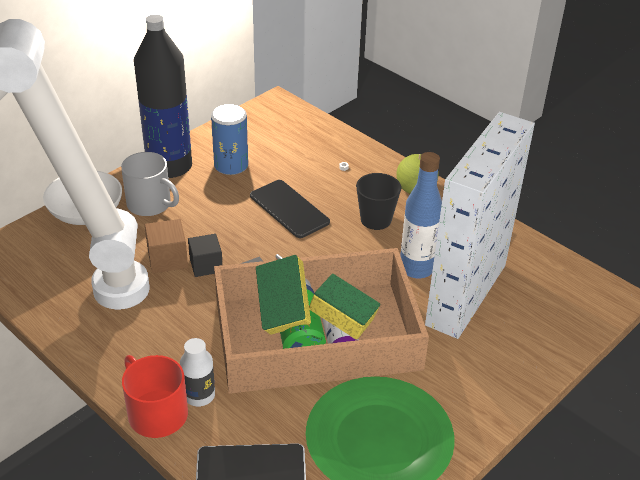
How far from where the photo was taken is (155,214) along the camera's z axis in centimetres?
171.8

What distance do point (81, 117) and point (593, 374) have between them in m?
1.38

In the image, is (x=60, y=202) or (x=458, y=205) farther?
(x=60, y=202)

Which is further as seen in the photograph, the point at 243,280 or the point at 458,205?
the point at 243,280

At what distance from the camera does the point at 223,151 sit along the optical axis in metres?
1.77

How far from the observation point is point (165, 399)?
1301mm

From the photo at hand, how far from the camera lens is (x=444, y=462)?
4.299ft

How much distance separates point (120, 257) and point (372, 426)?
466 mm

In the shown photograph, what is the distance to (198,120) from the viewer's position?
2.06 metres

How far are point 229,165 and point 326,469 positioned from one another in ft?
2.28

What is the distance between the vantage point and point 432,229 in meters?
1.54

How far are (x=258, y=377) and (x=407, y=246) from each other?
351 mm

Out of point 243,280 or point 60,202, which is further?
point 60,202

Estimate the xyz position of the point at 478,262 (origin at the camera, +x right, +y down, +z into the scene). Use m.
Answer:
(0.240, 0.034, 1.437)

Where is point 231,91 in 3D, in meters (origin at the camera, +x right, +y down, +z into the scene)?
(-0.195, -0.327, 2.088)

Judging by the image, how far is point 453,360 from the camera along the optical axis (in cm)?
147.1

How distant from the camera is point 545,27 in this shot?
2916 millimetres
